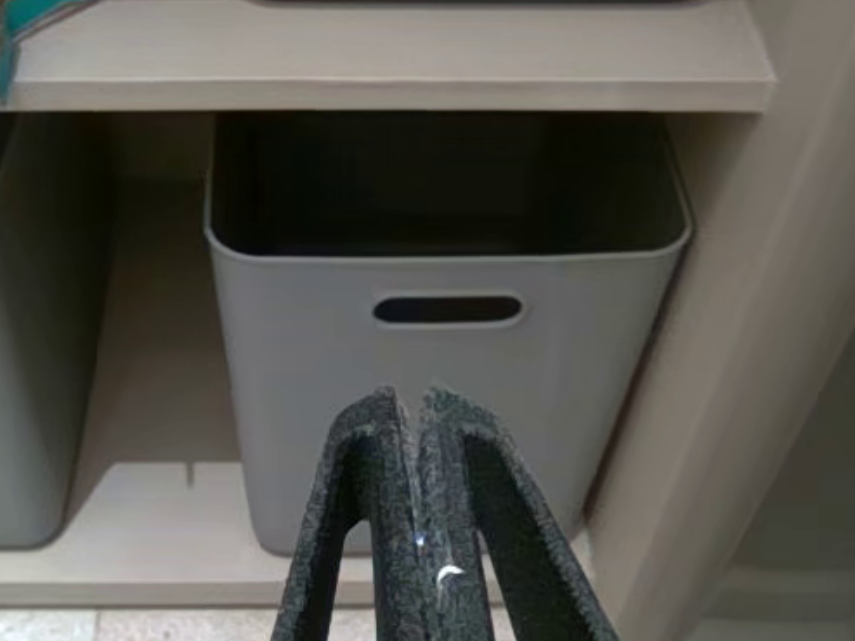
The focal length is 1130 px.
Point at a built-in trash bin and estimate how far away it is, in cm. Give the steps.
Position in the image: (411, 288)
Edge pixels: (224, 334), (649, 326)
Apparent size = sqrt((649 - 224)^2 + (334 - 326)^2) = 425 px
Physical size ≈ 23.5 cm
Distance from the camera = focal length * physical size / apparent size = 1130 * 23.5 / 425 = 62.5 cm
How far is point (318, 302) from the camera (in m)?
0.602
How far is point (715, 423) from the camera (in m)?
0.594
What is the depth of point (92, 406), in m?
0.910
